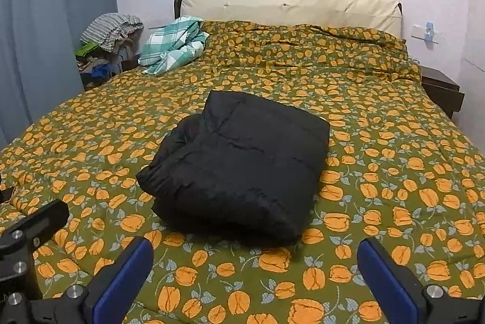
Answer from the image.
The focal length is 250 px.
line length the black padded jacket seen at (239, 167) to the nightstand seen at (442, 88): 147.9 centimeters
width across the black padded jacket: 29.1 centimeters
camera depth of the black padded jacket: 40.7 centimeters
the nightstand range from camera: 116.5 centimeters
